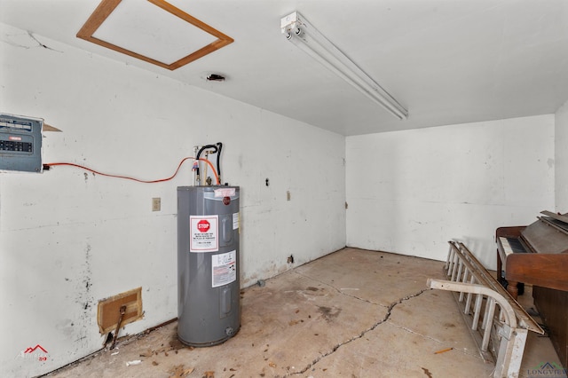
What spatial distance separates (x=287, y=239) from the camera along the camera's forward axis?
12.3 feet

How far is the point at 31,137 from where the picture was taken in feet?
5.40

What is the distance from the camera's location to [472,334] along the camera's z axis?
211 centimetres

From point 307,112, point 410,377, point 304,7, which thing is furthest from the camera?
point 307,112

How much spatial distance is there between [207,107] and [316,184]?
2287 millimetres

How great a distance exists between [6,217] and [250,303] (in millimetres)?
2041

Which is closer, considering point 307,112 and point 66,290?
point 66,290

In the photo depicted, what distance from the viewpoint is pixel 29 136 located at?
5.37 feet

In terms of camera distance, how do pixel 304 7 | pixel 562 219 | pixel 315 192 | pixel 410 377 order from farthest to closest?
pixel 315 192 → pixel 562 219 → pixel 410 377 → pixel 304 7

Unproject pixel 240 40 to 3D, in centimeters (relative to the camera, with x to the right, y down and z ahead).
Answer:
(-29, -98, 171)

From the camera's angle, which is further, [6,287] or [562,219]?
[562,219]

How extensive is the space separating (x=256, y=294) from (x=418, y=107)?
117 inches

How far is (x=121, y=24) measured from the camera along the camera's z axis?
153 cm

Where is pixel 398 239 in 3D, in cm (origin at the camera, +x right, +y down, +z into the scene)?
(201, 88, 459)

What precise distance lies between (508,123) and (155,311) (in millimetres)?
4928

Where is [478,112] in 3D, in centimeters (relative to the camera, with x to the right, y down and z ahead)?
(254, -100, 339)

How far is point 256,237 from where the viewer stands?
328 cm

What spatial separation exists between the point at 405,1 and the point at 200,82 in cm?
181

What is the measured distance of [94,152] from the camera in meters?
1.92

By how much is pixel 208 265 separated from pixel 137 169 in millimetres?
988

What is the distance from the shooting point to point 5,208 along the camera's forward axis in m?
1.57

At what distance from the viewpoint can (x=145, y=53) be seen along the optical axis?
1.90 meters

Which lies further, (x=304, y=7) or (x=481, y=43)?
(x=481, y=43)
